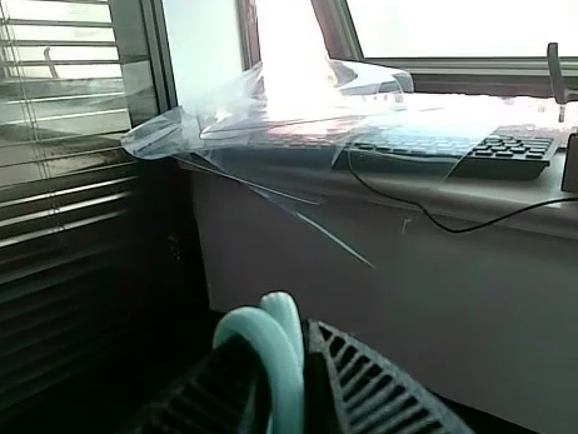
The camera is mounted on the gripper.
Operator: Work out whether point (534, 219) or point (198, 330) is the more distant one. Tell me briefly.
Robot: Point (198, 330) is the farther one.
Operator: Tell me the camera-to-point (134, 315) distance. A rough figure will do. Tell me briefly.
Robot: I'd estimate 36 in.
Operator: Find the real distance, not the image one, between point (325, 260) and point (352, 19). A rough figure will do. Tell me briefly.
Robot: Approximately 27 in.
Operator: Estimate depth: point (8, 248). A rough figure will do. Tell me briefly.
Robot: 30 in or so.
